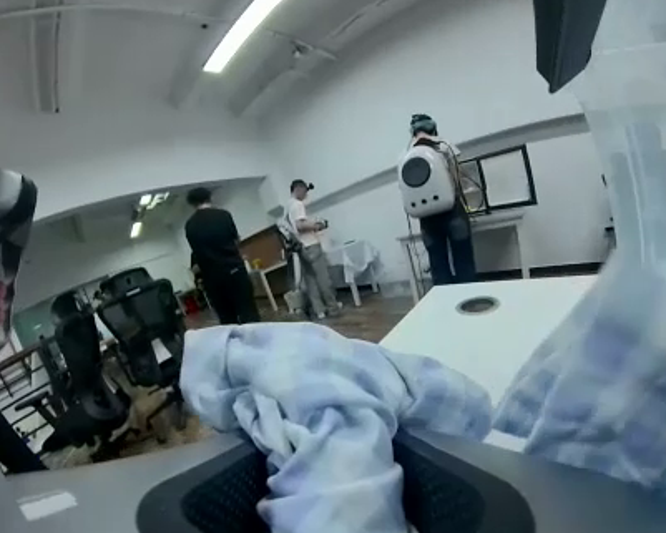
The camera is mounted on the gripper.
Operator: What depth would a depth sensor at the camera report for the spot at (266, 122)?
[A] 7.9 m
[B] 3.7 m
Robot: B
Operator: From the viewpoint of this shot, is the spot at (372, 294) under 1.9 m away?
[A] No
[B] Yes
Robot: A
Operator: Would you say the spot at (235, 103) lies more than 8 m from where the camera is?
[A] No
[B] Yes
Robot: A
Operator: Pick the nearer of the spot at (344, 331) and the spot at (235, 193).
[A] the spot at (344, 331)
[B] the spot at (235, 193)
Robot: A
